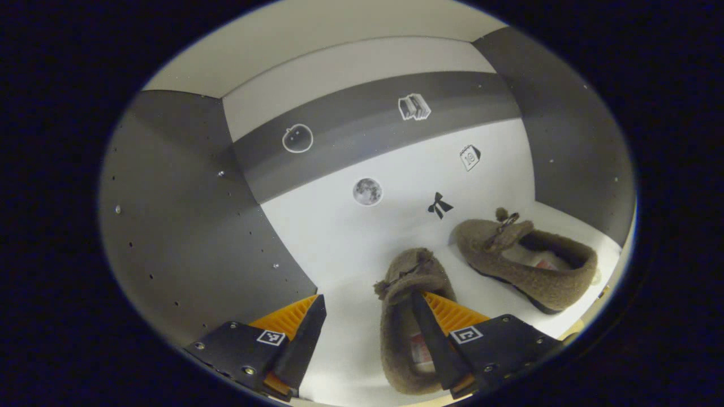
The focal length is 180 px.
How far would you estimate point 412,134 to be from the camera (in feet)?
0.745

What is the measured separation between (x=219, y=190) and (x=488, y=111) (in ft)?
1.400

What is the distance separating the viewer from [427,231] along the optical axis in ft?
0.907

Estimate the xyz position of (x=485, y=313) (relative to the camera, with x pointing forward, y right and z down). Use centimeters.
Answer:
(13.8, 14.5, 14.5)

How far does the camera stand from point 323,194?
0.247 meters

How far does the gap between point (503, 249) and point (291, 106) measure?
1.101 feet

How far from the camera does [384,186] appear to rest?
0.818 ft

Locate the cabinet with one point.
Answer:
[186, 226]

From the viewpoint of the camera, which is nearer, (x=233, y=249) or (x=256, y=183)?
(x=233, y=249)

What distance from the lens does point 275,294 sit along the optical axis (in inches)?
7.40

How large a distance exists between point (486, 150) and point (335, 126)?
24.5 centimetres

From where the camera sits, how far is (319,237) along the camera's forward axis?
10.54 inches

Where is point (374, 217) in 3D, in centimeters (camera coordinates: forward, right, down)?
(26.3, 1.8, 2.1)

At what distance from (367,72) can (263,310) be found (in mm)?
377

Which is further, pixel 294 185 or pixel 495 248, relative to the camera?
pixel 294 185

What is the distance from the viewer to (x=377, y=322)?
0.196 metres

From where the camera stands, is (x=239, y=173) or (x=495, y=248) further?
(x=239, y=173)

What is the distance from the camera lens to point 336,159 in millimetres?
233
